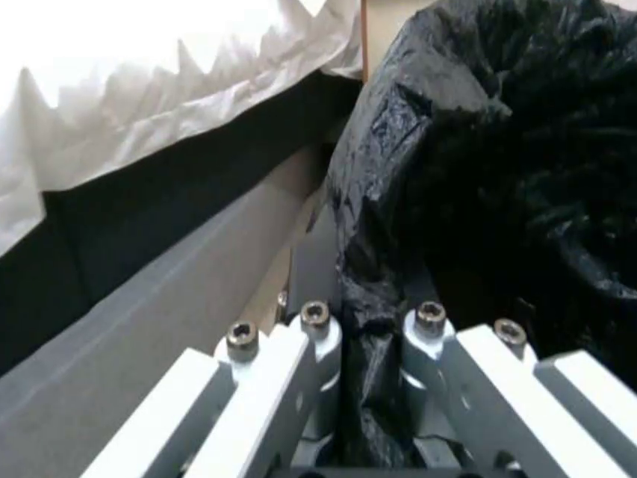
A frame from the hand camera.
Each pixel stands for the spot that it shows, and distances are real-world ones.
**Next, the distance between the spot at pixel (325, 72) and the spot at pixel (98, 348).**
66.2 centimeters

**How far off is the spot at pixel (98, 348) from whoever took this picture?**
43.5 centimeters

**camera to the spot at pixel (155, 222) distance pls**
51.9 centimeters

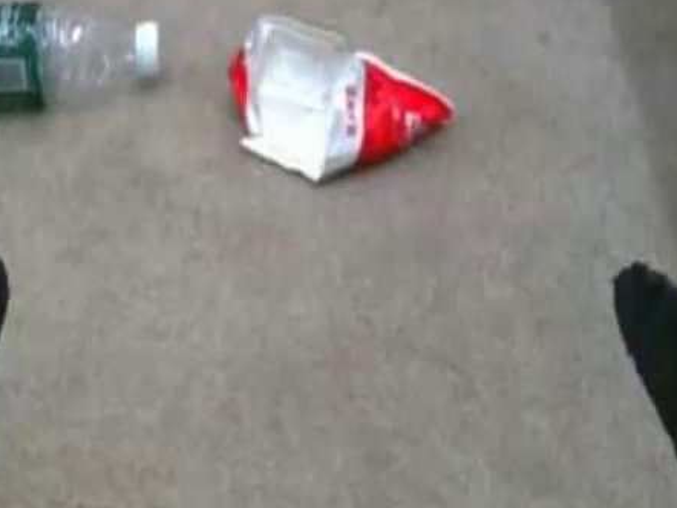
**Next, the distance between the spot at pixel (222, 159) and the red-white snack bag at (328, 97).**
8.6 centimeters

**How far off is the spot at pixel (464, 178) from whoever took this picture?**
53.4 centimeters

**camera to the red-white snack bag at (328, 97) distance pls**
52.3 centimeters

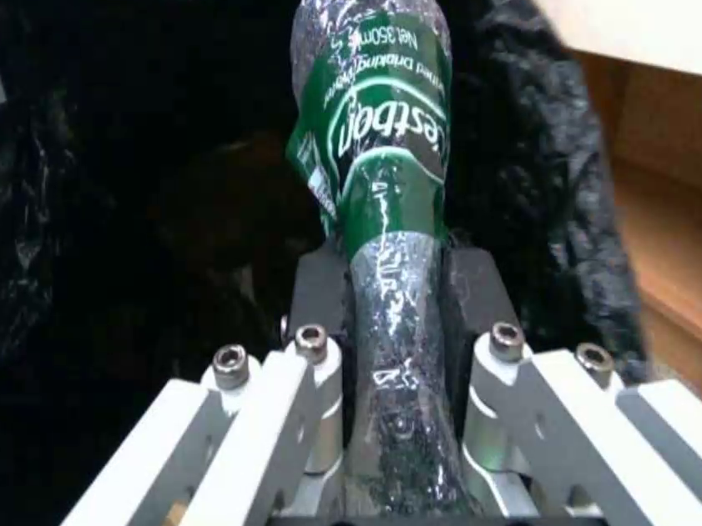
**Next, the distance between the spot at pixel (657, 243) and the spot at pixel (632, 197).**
13.3 centimeters

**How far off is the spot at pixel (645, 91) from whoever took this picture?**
76.2 centimeters

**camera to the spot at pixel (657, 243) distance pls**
61.2 centimeters

